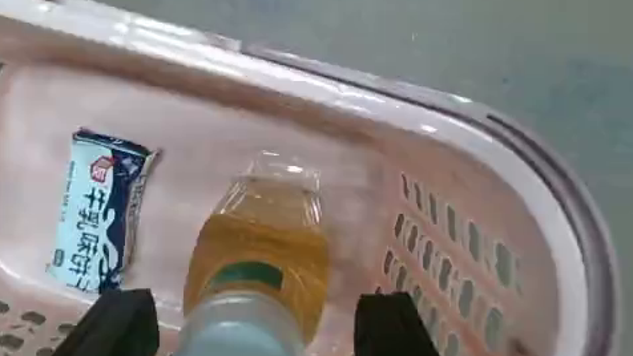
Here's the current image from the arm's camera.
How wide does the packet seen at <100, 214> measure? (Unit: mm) I'd estimate 42 millimeters.
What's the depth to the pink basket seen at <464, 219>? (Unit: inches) Around 7.8 inches.
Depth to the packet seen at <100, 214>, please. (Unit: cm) 28.5 centimeters from the camera.
